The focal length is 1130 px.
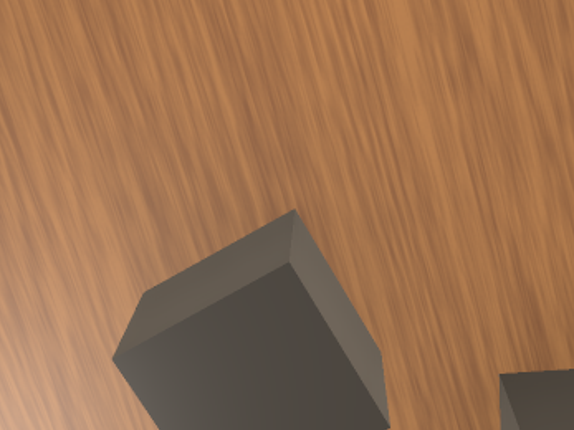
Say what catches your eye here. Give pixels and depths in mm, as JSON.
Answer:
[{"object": "cube", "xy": [255, 364], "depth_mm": 193}]

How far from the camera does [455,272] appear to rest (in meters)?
0.224

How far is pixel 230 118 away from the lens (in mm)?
218

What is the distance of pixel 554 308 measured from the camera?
225 millimetres

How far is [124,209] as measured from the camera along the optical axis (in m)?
0.223

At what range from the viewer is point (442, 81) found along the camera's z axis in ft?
0.703

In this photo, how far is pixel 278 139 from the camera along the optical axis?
218 mm

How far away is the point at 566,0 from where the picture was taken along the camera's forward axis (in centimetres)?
21.0
